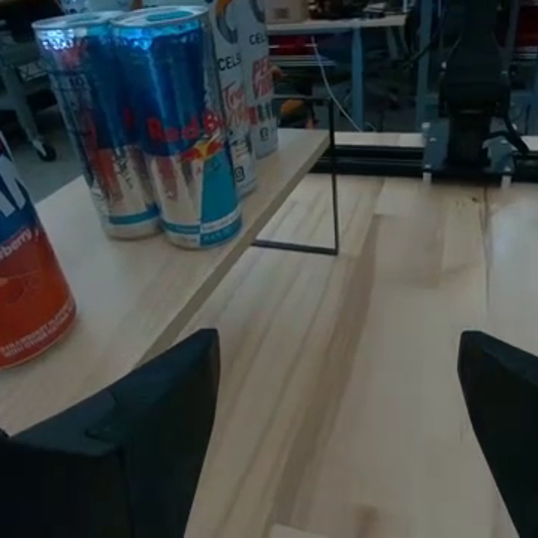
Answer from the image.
Question: If a scanner swept across the photo starting from its right edge, which would it reach first, the blue can located at (163, 35) or the blue-tabbed can located at (73, 36)?
Answer: the blue can

Question: If the blue-tabbed can located at (73, 36) is struck on the side facing away from the blue can located at (163, 35), which way does it get knocked from the camera's view, left or right?
Answer: right

